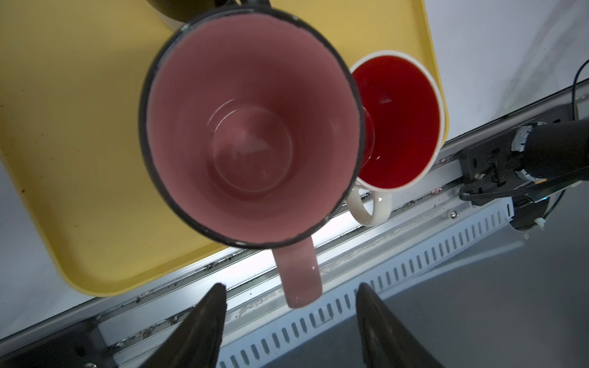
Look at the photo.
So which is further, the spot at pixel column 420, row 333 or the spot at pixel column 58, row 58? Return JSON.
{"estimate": "spot at pixel column 420, row 333"}
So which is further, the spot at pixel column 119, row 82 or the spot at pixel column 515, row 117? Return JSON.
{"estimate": "spot at pixel column 515, row 117"}
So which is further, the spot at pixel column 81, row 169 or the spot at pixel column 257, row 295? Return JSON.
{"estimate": "spot at pixel column 257, row 295"}
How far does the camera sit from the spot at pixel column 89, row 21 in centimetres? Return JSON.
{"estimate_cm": 16.0}
